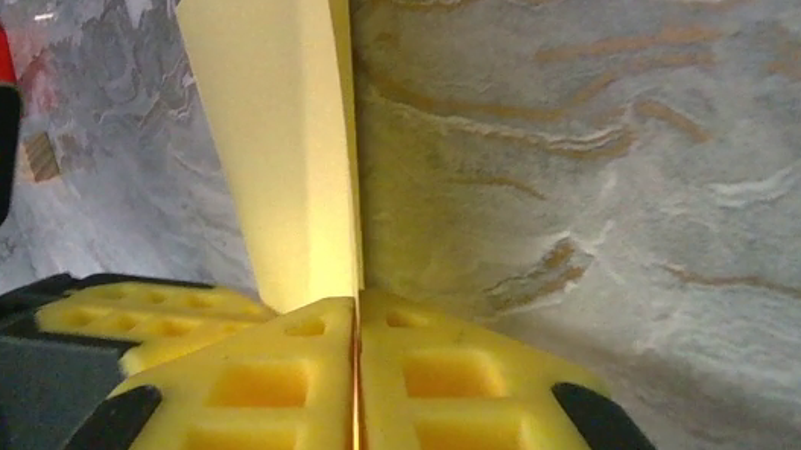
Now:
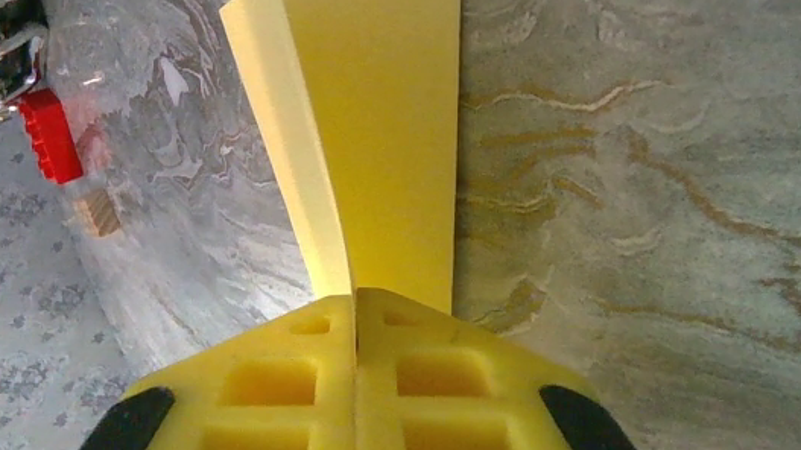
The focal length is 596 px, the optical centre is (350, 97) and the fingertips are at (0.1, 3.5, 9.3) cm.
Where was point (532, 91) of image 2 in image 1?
out of view
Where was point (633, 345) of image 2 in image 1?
[713, 328]
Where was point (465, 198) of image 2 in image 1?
[498, 131]
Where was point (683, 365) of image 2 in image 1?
[789, 357]
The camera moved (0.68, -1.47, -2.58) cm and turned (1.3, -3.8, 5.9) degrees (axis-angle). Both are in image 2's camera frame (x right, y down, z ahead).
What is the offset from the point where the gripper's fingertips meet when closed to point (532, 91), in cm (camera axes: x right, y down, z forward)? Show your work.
In image 1: out of view, so can't triangulate
Depth by eye ≈ 9.2 cm
Right of the camera = (x - centre x) * depth / focal length = (532 - 350) * 9.2 / 596 = 2.8 cm
Down from the camera = (y - centre y) * depth / focal length = (91 - 97) * 9.2 / 596 = -0.1 cm
From the fingertips = (right, down, depth) - fingertips = (2.8, -0.1, 9.2) - (0.1, 3.5, 9.3) = (2.7, -3.6, -0.1) cm
Would closing now pinch that exact spot? no
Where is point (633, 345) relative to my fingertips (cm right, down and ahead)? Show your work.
In image 1: (713, 328)
Lens distortion: small
With the camera's turn undone = (713, 328) rotated by (-1.3, 3.8, -5.9) degrees = (797, 312)
Disparity in x = 797 - 633 = 164 px
Pixels from centre = 797 - 350 = 447 px
Depth = (focal length * move right - pixels from centre * move ahead) / disparity = (596 * 0.68 - 447 * (-2.58)) / 164 = (405.28 - (-1153.26)) / 164 = 1558.54 / 164 = 9.5 cm
Right of the camera = (x - centre x) * depth / focal length = (633 - 350) * 9.5 / 596 = 4.5 cm
Down from the camera = (y - centre y) * depth / focal length = (345 - 97) * 9.5 / 596 = 4.0 cm
From the fingertips = (right, down, depth) - fingertips = (4.5, 4.0, 9.5) - (0.1, 3.5, 9.3) = (4.4, 0.5, 0.2) cm
Would closing now pinch that exact spot? maybe
